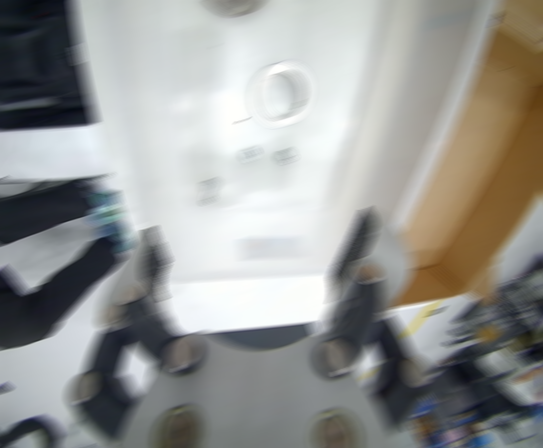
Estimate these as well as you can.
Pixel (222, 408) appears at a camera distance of 5 cm.
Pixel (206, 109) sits 18 cm from the camera.
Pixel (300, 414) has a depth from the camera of 5 cm.
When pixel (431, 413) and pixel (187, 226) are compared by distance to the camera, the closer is pixel (187, 226).
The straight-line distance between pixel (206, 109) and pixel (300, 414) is 21 cm.
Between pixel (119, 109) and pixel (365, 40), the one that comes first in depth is pixel (119, 109).
